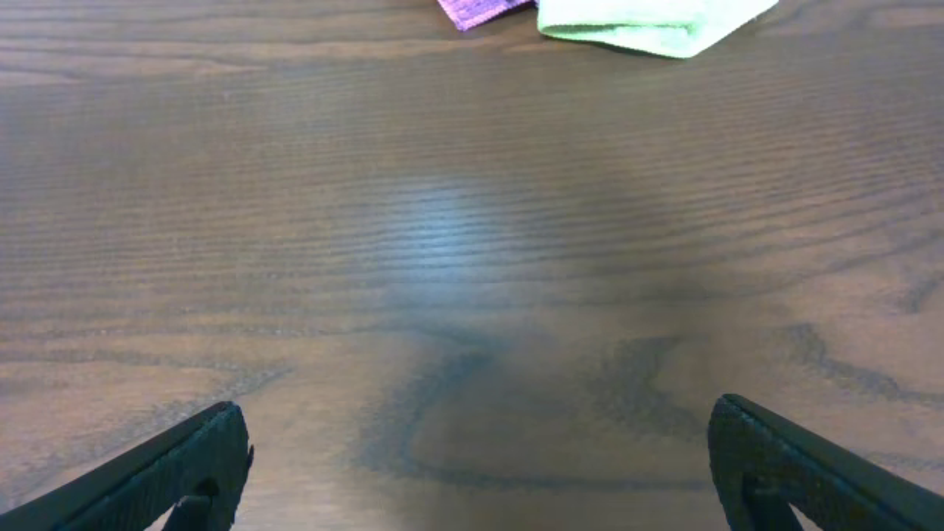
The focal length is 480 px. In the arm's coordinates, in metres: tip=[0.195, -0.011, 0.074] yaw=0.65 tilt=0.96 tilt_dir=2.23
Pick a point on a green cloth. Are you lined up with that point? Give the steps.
Green cloth: pixel (670, 28)
Spot straight below the gripper: (470, 485)
Error right in the picture ≈ 0.114 m
Error up in the picture ≈ 0.235 m
Picture right, in the arm's axes = (cos(yaw), sin(yaw)) = (cos(0.65), sin(0.65)) = (0.796, 0.605)
Picture up, in the arm's axes = (-sin(yaw), cos(yaw)) = (-0.605, 0.796)
Move = error right × picture right + error up × picture up = 0.114 × (0.796, 0.605) + 0.235 × (-0.605, 0.796) = (-0.051, 0.256) m
New position = tip + move = (0.195, -0.011) + (-0.051, 0.256) = (0.144, 0.245) m
Length of the move = √((-0.051)² + 0.256²) = 0.261 m
Lined up (within 0.02 m)? 0.261 ≥ 0.02, so no
